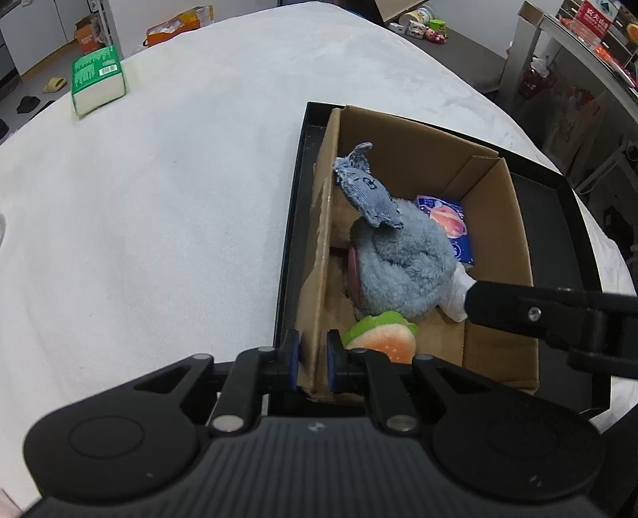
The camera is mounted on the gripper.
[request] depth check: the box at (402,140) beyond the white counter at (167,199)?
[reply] no
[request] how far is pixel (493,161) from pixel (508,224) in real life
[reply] roughly 62 mm
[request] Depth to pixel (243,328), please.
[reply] roughly 231 mm
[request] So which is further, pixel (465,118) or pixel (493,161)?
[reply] pixel (465,118)
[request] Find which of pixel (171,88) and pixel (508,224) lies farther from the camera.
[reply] pixel (171,88)
